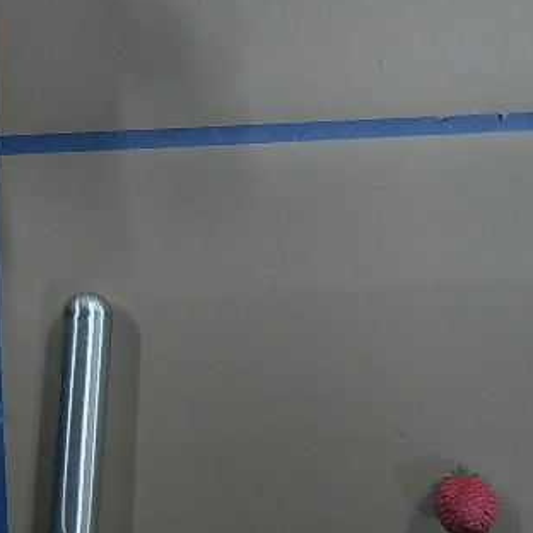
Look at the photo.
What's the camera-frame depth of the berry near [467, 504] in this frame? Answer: Depth: 37.5cm.
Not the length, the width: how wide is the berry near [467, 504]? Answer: Approximately 3.0cm.
